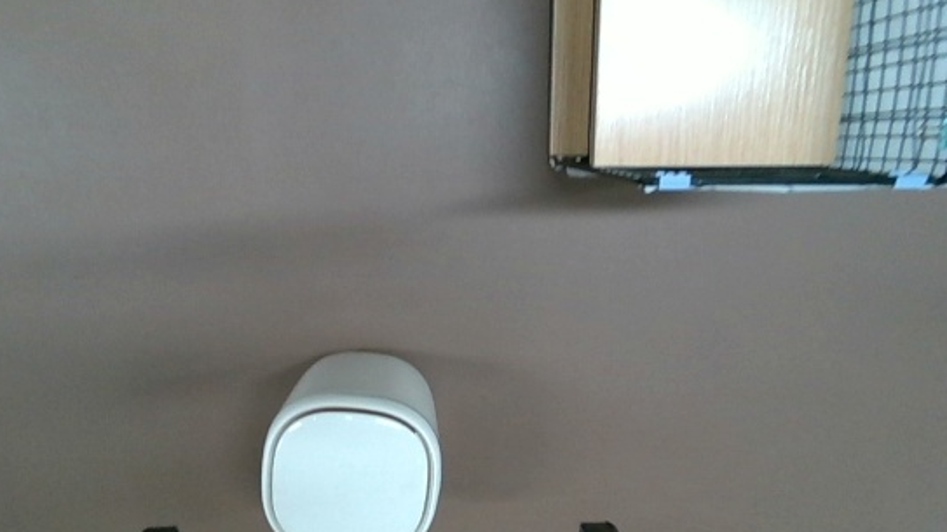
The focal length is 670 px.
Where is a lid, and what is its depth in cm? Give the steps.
Pixel: (349, 482)
Endpoints: (267, 485), (433, 485)
Size in the image = 433 - 267 = 166 px
Real size: about 12.3 cm
Distance from the camera = focal length * real size / size in the image = 670 * 12.3 / 166 = 49.6 cm
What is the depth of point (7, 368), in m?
0.621
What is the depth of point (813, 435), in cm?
64.4
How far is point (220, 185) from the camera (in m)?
0.586
